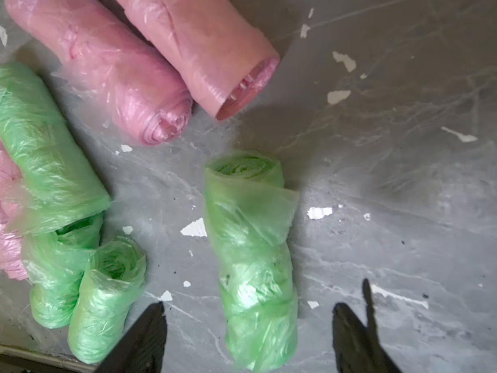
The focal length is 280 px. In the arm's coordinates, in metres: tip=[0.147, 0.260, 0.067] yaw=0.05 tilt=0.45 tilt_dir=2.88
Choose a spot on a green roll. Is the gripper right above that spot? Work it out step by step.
Green roll: pixel (251, 206)
Spot straight below the gripper: (275, 259)
Error right in the image ≈ -0.010 m
Error up in the image ≈ 0.025 m
Image right, in the arm's axes = (cos(yaw), sin(yaw)) = (cos(0.05), sin(0.05)) = (0.999, 0.050)
Image up, in the arm's axes = (-sin(yaw), cos(yaw)) = (-0.050, 0.999)
Move = error right * image right + error up * image up = -0.010 * (0.999, 0.050) + 0.025 * (-0.050, 0.999) = (-0.011, 0.024) m
Target = tip + move = (0.147, 0.260) + (-0.011, 0.024) = (0.136, 0.284) m
Length of the move = sqrt((-0.011)^2 + 0.024^2) = 0.026 m
Lined up (within 0.02 m)? 0.026 >= 0.02, so no
